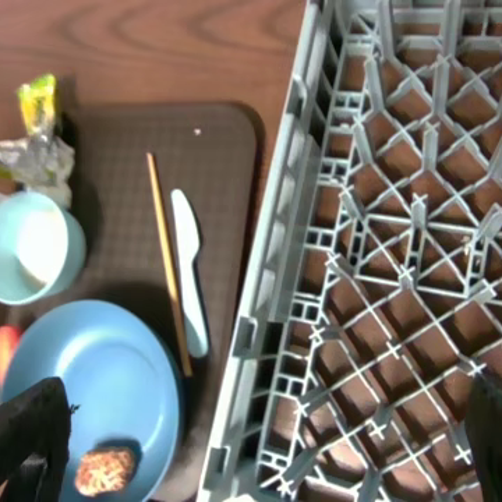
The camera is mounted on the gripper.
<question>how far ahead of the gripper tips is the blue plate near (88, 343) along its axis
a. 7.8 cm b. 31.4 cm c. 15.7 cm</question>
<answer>b.</answer>
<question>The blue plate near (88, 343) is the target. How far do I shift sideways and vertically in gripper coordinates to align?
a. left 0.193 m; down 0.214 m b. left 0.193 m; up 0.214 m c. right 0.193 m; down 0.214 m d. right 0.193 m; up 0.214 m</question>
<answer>a.</answer>
